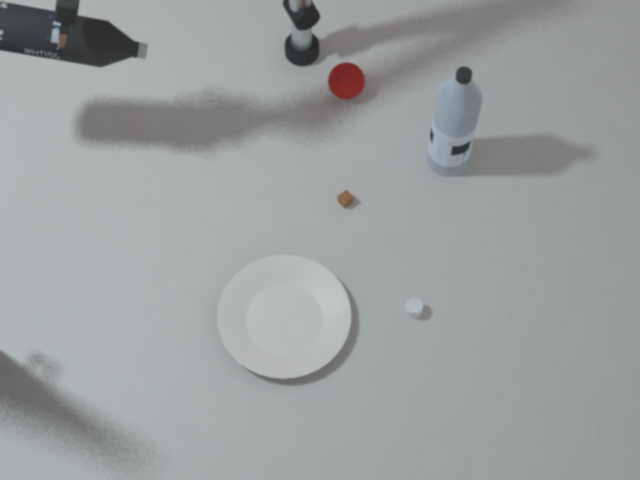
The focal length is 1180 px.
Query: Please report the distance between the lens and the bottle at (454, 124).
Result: 226 centimeters
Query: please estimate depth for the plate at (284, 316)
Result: 230 centimeters
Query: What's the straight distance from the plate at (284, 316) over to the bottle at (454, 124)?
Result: 50 centimeters
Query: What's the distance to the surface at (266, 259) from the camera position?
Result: 233 centimeters
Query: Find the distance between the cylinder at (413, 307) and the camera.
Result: 228 centimeters
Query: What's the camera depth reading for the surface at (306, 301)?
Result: 231 centimeters
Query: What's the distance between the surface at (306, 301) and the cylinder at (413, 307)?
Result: 21 centimeters
